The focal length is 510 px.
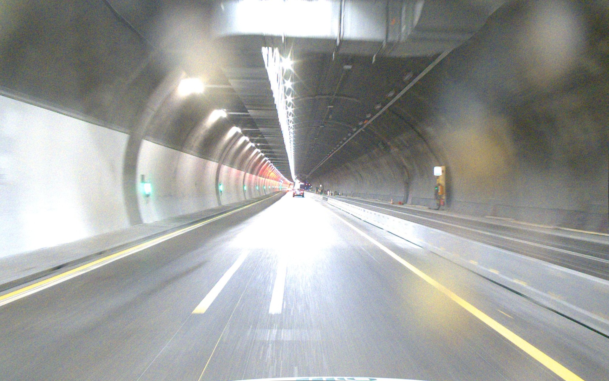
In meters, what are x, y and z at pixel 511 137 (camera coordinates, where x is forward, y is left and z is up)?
(24.54, -9.68, 2.29)

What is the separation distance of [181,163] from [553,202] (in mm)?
17378

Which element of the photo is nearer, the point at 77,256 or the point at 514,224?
the point at 77,256

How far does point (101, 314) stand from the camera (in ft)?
20.0

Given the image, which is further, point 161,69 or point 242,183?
point 242,183

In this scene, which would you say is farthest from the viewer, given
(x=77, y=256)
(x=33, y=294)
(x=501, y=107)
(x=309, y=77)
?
(x=309, y=77)

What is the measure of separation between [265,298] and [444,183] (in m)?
30.6

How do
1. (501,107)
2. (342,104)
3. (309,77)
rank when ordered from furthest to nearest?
1. (342,104)
2. (309,77)
3. (501,107)

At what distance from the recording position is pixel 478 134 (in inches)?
1105

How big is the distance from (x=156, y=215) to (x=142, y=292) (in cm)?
1380

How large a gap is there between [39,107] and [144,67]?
4.57 m

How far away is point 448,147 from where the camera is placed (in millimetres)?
33701

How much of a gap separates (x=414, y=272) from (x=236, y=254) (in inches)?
167

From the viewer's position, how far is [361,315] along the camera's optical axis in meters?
6.19

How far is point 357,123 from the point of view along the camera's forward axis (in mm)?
49437

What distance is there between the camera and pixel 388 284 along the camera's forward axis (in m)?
8.26

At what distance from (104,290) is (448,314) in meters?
4.88

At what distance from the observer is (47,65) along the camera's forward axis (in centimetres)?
1074

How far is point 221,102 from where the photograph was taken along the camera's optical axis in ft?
85.9

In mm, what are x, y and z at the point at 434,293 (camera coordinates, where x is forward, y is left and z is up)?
(7622, -1852, -1497)

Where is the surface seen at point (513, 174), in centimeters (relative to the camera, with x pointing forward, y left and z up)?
(2582, -1028, 63)

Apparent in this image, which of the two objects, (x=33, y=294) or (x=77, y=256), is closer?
(x=33, y=294)

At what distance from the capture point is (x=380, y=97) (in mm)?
35359
